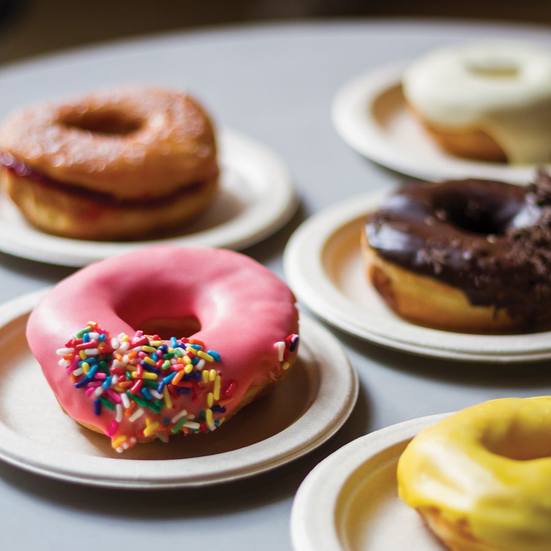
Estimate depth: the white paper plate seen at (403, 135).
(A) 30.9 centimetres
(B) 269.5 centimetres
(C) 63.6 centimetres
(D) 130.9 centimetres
C
